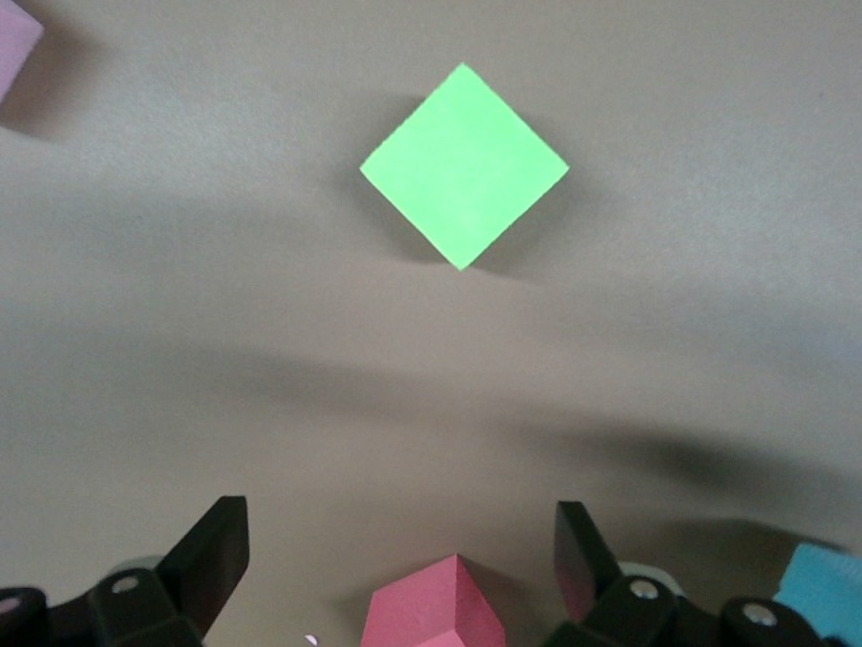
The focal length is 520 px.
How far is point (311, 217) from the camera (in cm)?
27.5
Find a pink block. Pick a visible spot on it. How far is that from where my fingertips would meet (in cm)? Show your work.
Where the fingertips would meet: pixel (402, 526), depth ≈ 16.4 cm
Pink block: pixel (435, 607), depth ≈ 27.6 cm
Forward = object depth - fingertip depth = 27.6 - 16.4 = 11.2 cm
Right of the fingertips ≈ 1.1 cm
Down from the fingertips ≈ 8.5 cm
Distance = √(forward² + right² + down²) = √(11.2² + 1.1² + 8.5²) = 14.1 cm
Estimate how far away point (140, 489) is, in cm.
31.3
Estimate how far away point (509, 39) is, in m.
0.252
